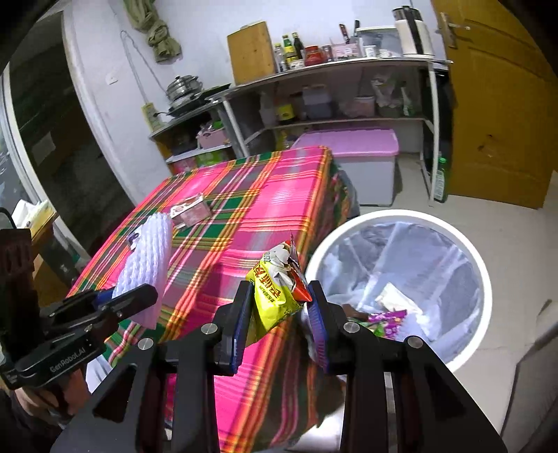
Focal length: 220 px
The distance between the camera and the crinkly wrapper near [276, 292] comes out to 10.6 centimeters.
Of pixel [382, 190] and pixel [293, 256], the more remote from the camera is pixel [382, 190].
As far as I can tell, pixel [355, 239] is 30.5 centimeters from the camera.
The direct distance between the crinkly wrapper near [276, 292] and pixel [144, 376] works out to 7.4 centimeters.
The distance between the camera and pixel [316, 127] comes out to 120.4 centimeters.
